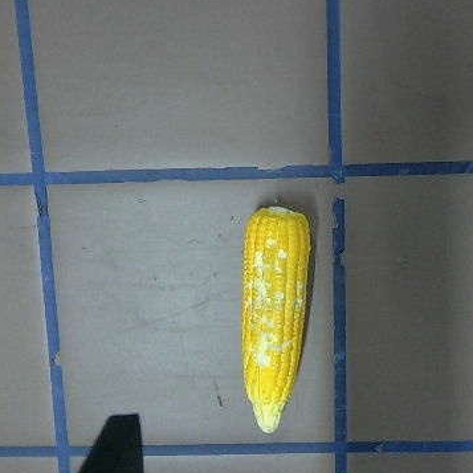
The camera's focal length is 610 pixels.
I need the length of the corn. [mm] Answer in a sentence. The true length of the corn, not its pixel size, is 174 mm.
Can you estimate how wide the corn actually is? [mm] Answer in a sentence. A grasp on the corn requires a jaw opening of about 46 mm.
